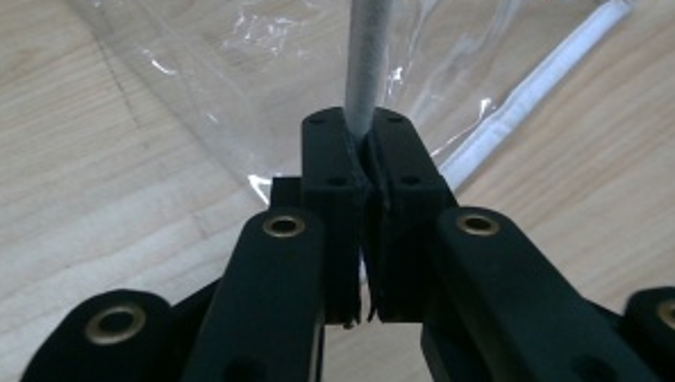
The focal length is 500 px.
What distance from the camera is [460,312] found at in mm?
71

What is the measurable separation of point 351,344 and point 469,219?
0.09m

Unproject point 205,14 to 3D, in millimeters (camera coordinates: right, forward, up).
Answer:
(-62, 227, 83)

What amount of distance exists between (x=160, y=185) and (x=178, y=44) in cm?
7.3

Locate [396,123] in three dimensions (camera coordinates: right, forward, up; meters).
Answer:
(0.013, 0.110, 0.015)

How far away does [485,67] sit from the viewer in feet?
0.72

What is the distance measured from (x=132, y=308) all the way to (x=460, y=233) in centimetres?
4.8

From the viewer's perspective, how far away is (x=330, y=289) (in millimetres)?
85

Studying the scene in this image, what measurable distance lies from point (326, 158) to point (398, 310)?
0.03 metres

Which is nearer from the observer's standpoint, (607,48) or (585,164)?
(585,164)

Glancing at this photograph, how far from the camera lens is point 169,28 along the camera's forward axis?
222 millimetres

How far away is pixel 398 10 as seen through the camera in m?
0.24

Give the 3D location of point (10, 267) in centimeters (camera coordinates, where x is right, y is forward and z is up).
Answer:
(-11.1, 16.5, -2.6)

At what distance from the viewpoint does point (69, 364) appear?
5.4 cm

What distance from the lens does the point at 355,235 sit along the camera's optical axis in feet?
0.28

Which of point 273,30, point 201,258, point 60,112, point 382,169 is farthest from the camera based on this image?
point 273,30

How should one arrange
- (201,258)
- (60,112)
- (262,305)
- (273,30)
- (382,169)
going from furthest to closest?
(273,30)
(60,112)
(201,258)
(382,169)
(262,305)

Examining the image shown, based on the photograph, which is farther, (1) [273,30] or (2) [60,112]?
(1) [273,30]

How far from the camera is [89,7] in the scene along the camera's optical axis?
227 mm

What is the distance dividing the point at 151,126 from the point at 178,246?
5.5cm

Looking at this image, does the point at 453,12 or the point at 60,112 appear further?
the point at 453,12

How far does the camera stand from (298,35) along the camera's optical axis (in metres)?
0.22

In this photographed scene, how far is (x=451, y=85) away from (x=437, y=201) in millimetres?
142
